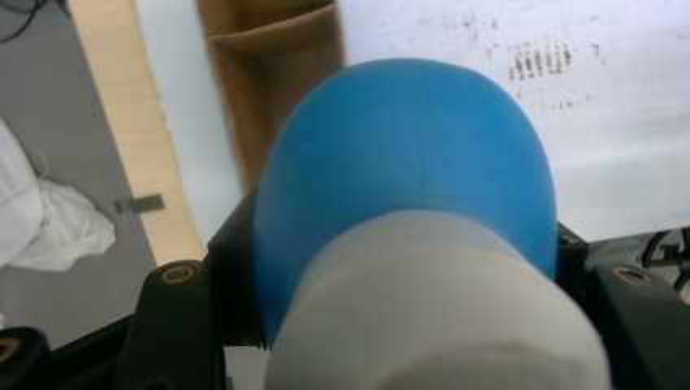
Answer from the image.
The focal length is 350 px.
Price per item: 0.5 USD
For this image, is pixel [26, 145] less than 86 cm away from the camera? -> No
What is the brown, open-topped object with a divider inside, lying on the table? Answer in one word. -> Box
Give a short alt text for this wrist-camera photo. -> Blue and white object in a black gripper above a table
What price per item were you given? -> The price per item is 0.5 USD.
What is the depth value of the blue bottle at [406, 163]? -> About 7.7 cm
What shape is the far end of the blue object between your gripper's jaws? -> Its far end is rounded, like a dome.
